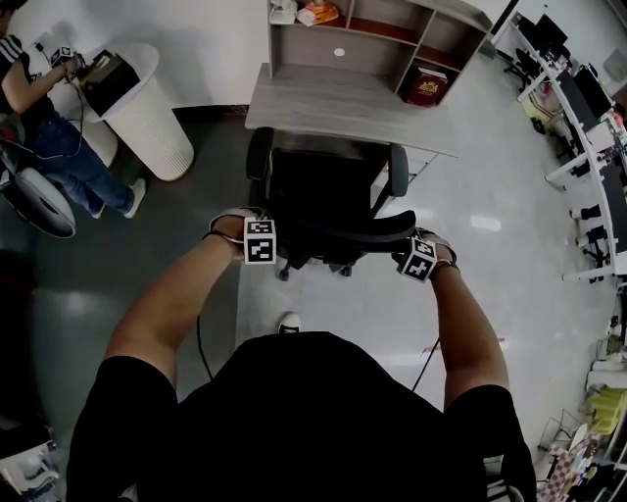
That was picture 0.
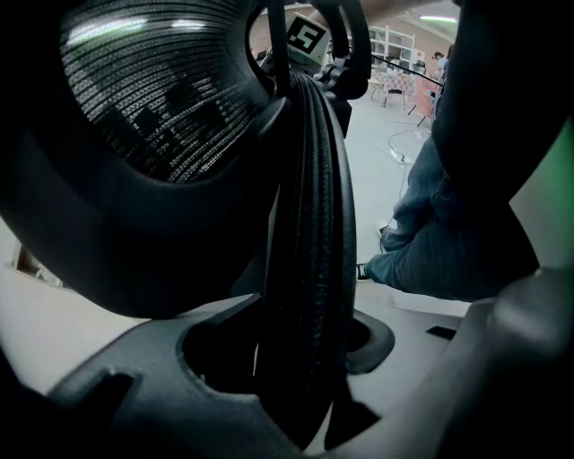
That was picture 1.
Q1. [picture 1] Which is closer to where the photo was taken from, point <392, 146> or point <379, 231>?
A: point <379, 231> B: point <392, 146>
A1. A

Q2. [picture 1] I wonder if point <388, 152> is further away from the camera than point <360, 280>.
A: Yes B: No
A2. A

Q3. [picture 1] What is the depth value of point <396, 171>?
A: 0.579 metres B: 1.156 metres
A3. B

